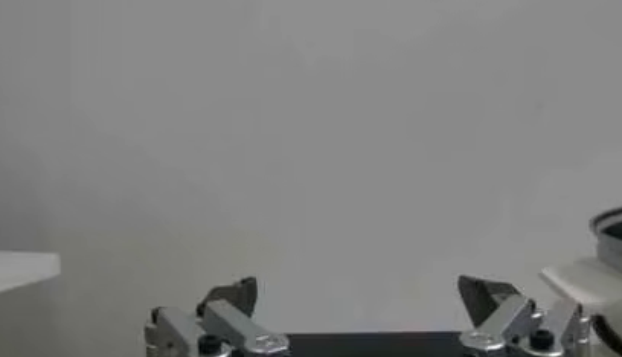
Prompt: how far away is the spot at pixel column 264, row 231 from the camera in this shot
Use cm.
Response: It's roughly 68.0 cm from the lens.

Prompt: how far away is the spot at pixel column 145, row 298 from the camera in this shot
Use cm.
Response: Looks like 71.3 cm.

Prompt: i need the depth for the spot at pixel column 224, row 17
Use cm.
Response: Looks like 67.5 cm.

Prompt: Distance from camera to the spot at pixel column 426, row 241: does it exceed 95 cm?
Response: no

